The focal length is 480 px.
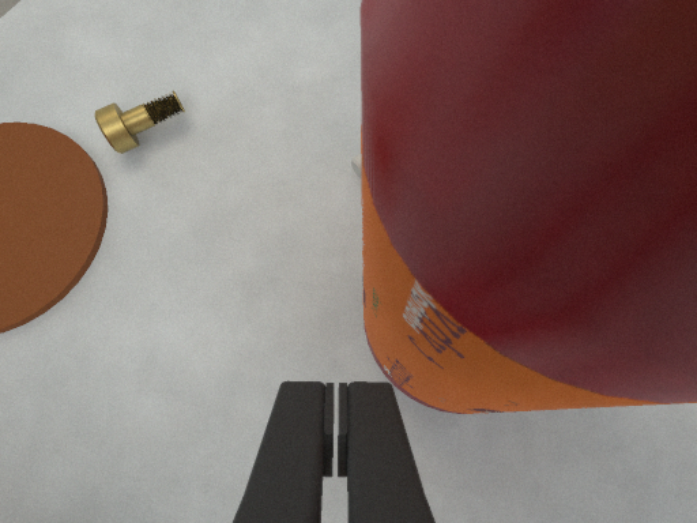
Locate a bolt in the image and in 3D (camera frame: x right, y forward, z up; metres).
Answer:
(134, 120), at (-0.087, 0.194, 0.057)

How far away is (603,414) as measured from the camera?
6.52 inches

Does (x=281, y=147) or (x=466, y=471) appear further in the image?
(x=281, y=147)

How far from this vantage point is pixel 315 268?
186mm

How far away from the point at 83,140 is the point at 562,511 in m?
0.235

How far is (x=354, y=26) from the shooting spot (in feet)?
0.730

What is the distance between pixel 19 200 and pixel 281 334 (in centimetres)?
12.2

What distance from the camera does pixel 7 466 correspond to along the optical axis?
0.546 feet

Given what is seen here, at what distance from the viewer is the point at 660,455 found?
0.161m

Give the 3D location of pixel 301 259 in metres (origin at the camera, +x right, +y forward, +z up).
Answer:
(-0.018, 0.187, 0.001)

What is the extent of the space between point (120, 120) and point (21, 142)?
52mm

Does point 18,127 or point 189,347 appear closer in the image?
point 189,347

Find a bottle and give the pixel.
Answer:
(530, 202)

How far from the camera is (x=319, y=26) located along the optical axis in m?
0.223

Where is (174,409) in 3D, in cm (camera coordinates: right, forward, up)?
(-6.2, 17.1, -5.3)

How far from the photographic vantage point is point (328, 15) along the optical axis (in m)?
0.225

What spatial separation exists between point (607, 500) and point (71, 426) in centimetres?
18.6

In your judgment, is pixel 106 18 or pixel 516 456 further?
pixel 106 18

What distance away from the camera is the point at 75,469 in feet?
0.543
